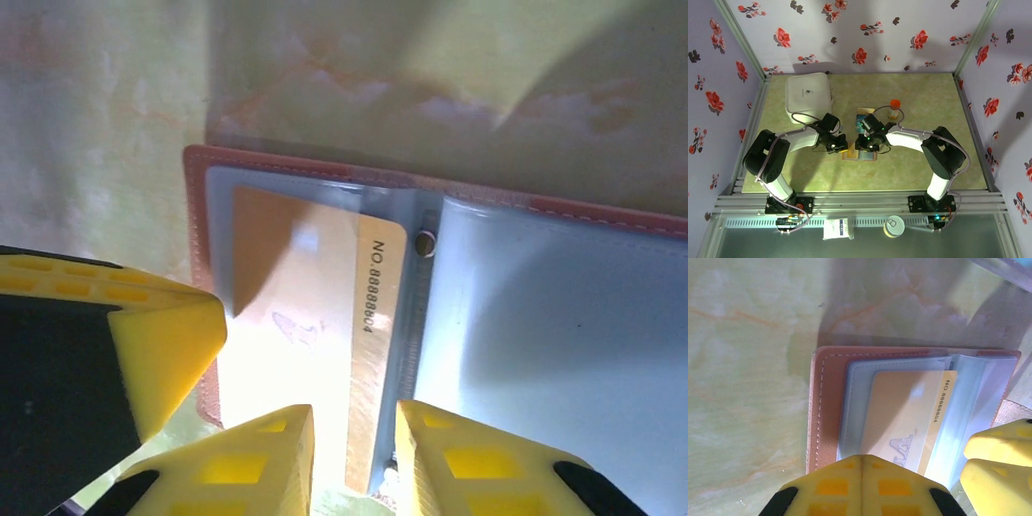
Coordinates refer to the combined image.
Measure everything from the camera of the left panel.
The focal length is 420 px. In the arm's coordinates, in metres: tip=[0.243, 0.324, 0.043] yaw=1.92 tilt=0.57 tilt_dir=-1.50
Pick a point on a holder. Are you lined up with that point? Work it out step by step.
Holder: pixel (196, 204)
Spot straight below the gripper: (401, 371)
Gap right in the image: about -0.074 m
Gap up in the image: about 0.041 m
Image right, in the arm's axes = (cos(yaw), sin(yaw)) = (cos(1.92), sin(1.92)) = (-0.342, 0.940)
Image up, in the arm's axes = (-sin(yaw), cos(yaw)) = (-0.940, -0.342)
Move = gap right * image right + gap up * image up = -0.074 * (-0.342, 0.940) + 0.041 * (-0.940, -0.342) = (-0.013, -0.084) m
New position = tip + move = (0.243, 0.324) + (-0.013, -0.084) = (0.230, 0.240) m
Length of the move = sqrt((-0.013)^2 + (-0.084)^2) = 0.085 m
Lined up (within 0.02 m)? 0.085 >= 0.02, so no
